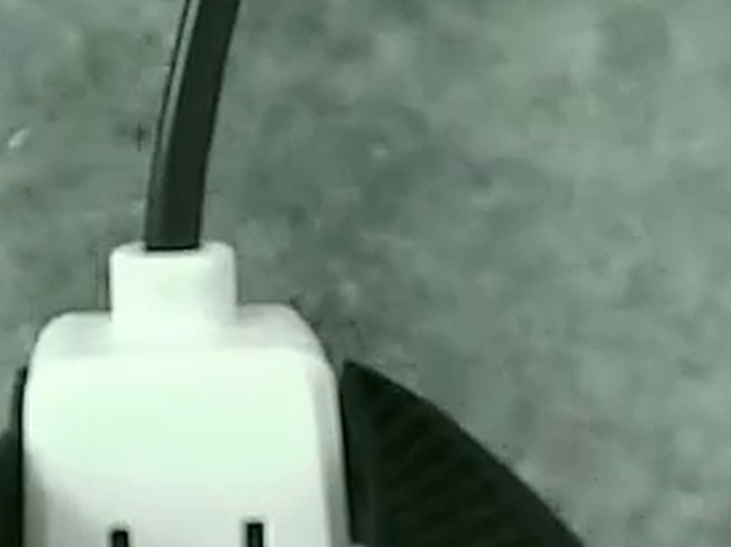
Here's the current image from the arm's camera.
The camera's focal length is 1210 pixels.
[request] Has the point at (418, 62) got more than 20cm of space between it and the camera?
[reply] no
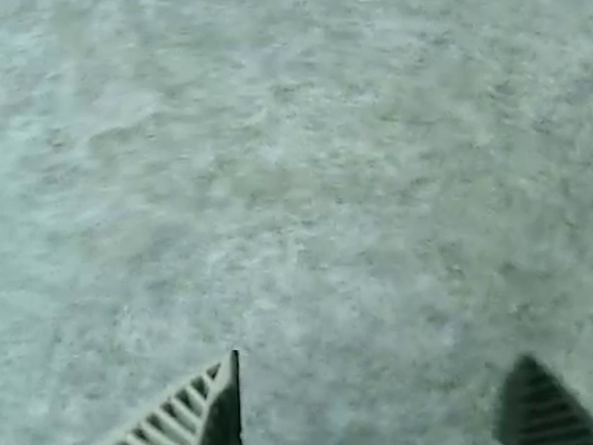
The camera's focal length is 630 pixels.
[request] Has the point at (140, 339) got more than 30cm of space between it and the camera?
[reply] no
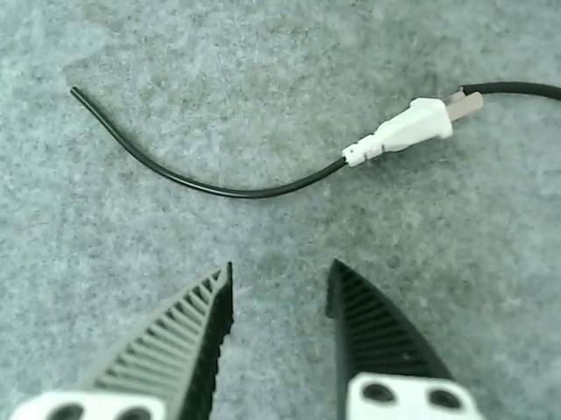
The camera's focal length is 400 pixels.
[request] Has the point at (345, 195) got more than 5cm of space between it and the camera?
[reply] yes
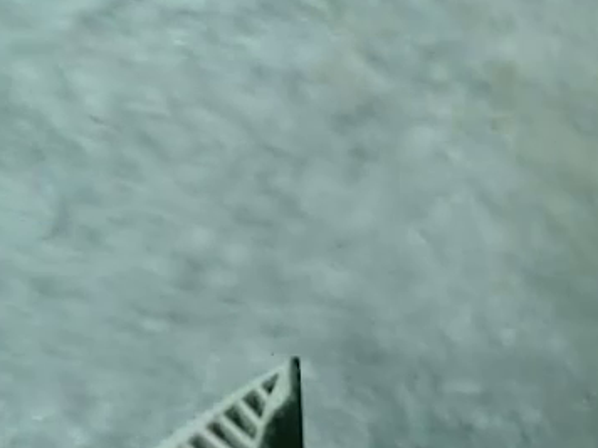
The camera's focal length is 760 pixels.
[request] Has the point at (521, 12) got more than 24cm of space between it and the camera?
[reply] no
